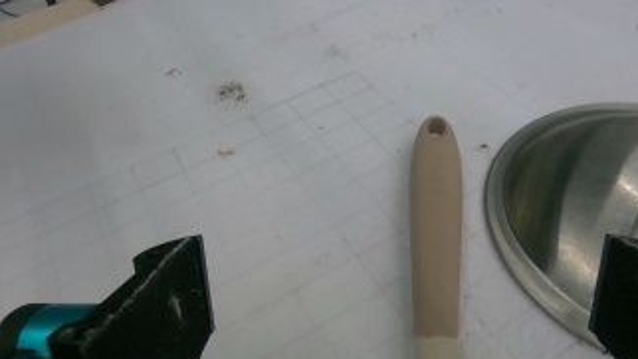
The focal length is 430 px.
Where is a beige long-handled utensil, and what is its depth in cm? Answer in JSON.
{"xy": [434, 169], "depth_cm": 19.9}
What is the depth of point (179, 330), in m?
0.075
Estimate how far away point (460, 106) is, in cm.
24.3
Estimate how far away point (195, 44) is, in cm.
30.9
